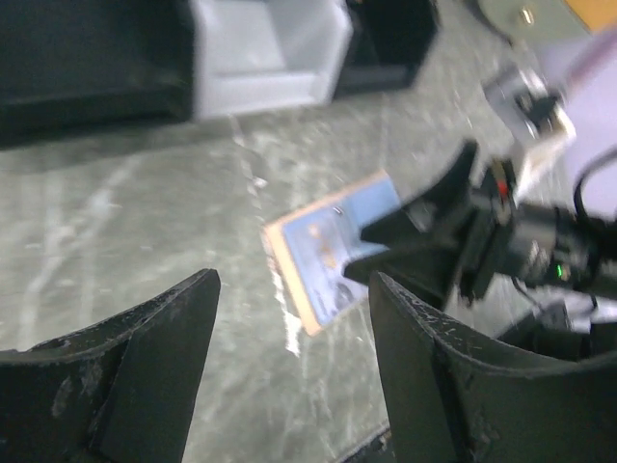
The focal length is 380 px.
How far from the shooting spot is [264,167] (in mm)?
323

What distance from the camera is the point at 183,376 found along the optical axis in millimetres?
114

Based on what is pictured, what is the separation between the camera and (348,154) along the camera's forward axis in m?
0.376

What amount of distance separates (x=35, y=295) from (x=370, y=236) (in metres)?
0.252

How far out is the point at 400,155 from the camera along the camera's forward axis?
16.50 inches

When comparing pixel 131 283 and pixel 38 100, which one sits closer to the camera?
pixel 38 100

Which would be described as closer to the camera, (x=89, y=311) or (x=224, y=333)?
(x=89, y=311)

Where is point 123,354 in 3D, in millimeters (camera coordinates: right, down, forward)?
(-38, 25, 78)

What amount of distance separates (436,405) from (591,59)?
30.35 inches

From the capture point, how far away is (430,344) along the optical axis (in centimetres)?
9.2

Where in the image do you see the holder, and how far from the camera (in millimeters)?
(318,246), 346 millimeters

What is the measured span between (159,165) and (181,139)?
0.089ft

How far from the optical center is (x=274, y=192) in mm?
326

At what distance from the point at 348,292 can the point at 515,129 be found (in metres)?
0.199

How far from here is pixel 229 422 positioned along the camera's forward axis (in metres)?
0.287

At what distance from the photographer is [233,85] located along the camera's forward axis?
0.262 metres

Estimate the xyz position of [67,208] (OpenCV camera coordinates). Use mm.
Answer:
(-154, -16, 240)
